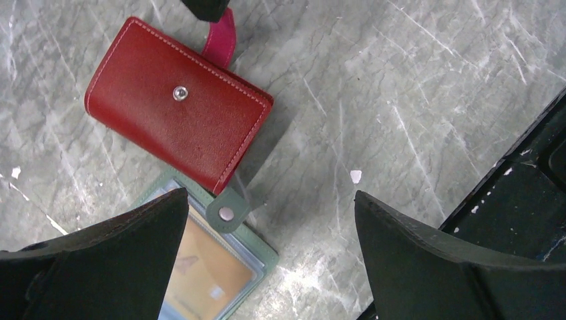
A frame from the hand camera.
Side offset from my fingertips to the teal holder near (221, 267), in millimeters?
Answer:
I'd say 36mm to the left.
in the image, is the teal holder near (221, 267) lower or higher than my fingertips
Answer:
In the image, the teal holder near (221, 267) appears lower than the fingertips.
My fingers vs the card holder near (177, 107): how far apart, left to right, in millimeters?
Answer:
Best guess: 60mm to the left.
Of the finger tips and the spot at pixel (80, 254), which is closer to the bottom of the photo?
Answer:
The spot at pixel (80, 254) is closer to the bottom edge than the finger tips.
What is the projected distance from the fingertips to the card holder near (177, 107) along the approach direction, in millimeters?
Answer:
58mm in the pointing direction.
